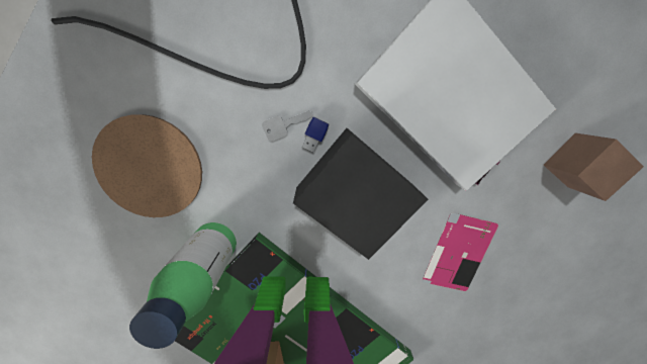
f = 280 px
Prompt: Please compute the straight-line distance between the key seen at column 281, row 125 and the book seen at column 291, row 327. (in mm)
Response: My estimate is 218mm.

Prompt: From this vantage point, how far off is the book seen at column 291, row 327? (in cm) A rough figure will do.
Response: It's roughly 31cm from the lens.

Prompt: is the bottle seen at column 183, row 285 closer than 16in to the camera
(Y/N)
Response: Y.

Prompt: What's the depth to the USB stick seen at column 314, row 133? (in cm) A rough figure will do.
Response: Depth: 25cm.

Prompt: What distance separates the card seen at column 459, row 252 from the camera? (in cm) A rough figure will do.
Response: Its depth is about 30cm.

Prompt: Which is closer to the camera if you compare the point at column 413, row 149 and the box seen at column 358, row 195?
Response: The nearer one is the box seen at column 358, row 195.

